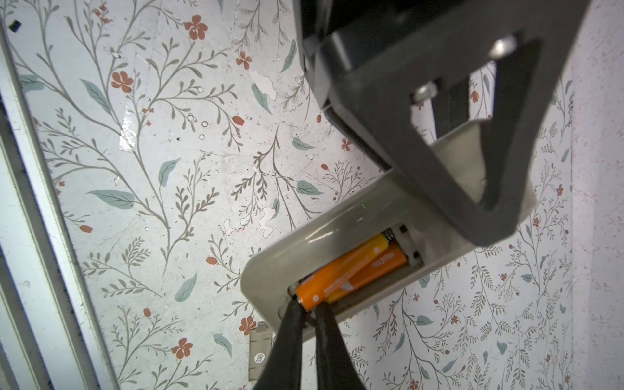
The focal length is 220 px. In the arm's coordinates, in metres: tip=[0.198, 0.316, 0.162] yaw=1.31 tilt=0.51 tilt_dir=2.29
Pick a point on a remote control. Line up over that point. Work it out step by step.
Remote control: pixel (270, 279)
Going straight down, the gripper lands at: (266, 234)
Error right in the picture ≈ -0.015 m
Error up in the picture ≈ 0.015 m (measured parallel to the ground, though from here the point appears below the landing spot)
Picture right, in the arm's axes = (cos(yaw), sin(yaw)) = (cos(1.31), sin(1.31)) = (0.258, 0.966)
Picture up, in the arm's axes = (-sin(yaw), cos(yaw)) = (-0.966, 0.258)
Move = error right × picture right + error up × picture up = -0.015 × (0.258, 0.966) + 0.015 × (-0.966, 0.258) = (-0.018, -0.011) m
New position = tip + move = (0.198, 0.316) + (-0.018, -0.011) = (0.180, 0.305) m
Distance to move = √((-0.018)² + (-0.011)²) = 0.021 m
Lined up to begin with (within 0.02 m)? 0.021 ≥ 0.02, so no
